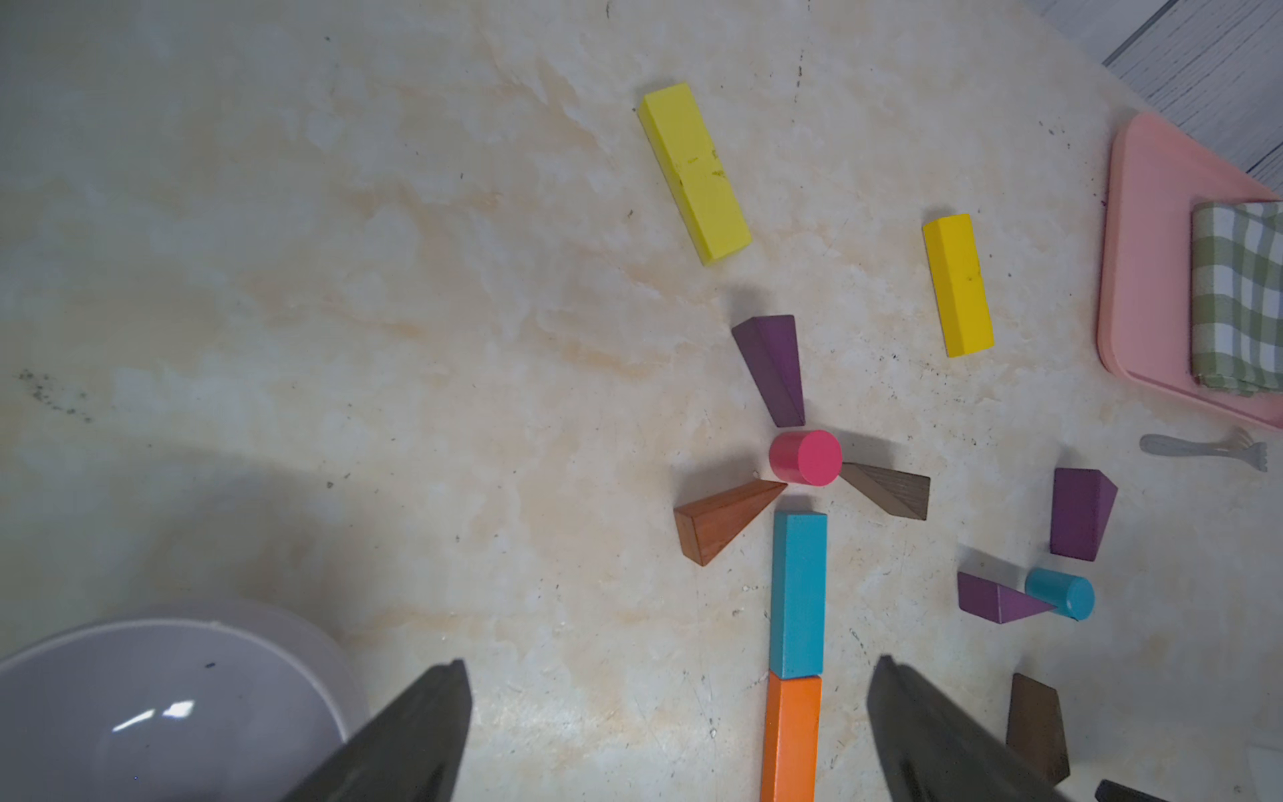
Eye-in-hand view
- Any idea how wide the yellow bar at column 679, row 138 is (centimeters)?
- About 3.2 cm
